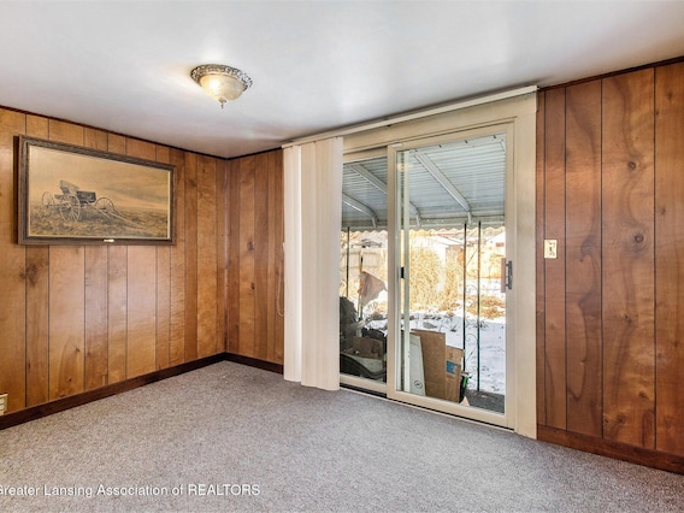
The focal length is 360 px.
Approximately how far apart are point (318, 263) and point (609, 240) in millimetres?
2142

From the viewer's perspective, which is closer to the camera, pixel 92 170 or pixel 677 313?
pixel 677 313

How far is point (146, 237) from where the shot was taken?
3.45 m

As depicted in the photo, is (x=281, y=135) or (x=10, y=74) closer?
(x=10, y=74)

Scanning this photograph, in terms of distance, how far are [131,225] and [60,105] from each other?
1084 millimetres

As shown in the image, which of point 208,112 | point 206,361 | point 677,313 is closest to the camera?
point 677,313

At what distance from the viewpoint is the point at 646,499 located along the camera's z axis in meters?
1.84

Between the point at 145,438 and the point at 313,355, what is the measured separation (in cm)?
142

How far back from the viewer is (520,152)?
8.09 feet

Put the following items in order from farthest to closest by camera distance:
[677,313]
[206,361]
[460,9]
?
[206,361] → [677,313] → [460,9]

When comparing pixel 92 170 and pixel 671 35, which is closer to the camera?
pixel 671 35

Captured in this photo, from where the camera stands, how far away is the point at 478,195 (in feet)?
9.13

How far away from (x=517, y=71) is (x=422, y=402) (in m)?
2.41

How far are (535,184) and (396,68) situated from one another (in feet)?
3.89

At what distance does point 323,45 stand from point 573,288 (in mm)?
2081

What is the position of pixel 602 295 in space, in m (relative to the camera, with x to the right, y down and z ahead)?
(1.60, 0.24, 2.24)

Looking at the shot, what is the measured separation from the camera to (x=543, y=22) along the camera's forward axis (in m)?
1.70

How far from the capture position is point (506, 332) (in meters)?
2.54

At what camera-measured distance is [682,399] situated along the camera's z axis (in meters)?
2.03

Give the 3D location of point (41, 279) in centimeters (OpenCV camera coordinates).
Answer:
(-234, 18, 282)

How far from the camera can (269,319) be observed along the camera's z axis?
389cm

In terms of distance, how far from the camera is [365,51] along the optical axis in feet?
6.33

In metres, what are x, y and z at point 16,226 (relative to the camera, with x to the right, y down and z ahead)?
(-2.42, -0.22, 2.69)
